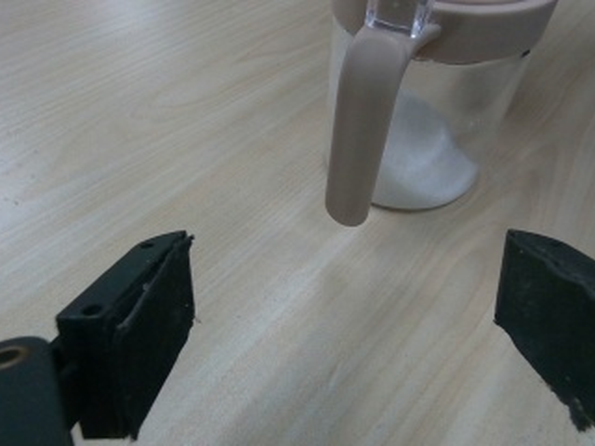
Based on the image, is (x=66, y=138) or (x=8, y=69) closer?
(x=66, y=138)

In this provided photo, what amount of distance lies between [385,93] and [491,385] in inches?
4.21

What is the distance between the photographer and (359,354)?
0.147 metres

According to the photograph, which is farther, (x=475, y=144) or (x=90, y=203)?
(x=90, y=203)

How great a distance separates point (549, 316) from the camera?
79 mm

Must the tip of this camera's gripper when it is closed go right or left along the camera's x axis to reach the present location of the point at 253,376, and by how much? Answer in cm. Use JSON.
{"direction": "left", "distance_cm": 3.0}

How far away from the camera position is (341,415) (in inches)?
5.24

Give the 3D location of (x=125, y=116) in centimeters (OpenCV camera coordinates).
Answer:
(-10.0, -6.2, 23.8)

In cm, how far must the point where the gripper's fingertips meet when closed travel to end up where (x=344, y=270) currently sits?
5.9

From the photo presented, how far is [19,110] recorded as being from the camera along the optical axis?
0.786ft

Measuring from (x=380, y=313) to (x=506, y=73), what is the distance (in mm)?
101

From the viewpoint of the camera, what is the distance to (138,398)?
2.85 inches

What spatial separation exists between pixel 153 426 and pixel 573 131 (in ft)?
0.867

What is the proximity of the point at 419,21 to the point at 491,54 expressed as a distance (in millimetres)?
30

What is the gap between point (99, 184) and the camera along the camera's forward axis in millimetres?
202

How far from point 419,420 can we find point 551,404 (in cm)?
4.8

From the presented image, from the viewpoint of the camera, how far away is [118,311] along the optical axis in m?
0.068

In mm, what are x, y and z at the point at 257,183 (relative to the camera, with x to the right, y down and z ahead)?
(-20, -20, 204)

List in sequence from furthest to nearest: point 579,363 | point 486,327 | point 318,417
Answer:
point 486,327 → point 318,417 → point 579,363

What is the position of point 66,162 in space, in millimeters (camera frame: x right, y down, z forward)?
(-119, -31, 212)

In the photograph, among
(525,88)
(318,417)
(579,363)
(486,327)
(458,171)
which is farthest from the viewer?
(525,88)

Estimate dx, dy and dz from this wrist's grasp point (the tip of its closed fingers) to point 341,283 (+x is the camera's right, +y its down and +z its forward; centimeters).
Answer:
(0.4, 1.7, 5.3)

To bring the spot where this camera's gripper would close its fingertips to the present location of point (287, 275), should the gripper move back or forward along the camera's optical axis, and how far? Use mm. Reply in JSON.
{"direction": "forward", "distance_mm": 55}

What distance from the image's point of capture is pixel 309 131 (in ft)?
0.759

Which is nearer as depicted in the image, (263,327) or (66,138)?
(263,327)

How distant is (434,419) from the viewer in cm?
13.2

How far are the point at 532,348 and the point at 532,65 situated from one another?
0.884ft
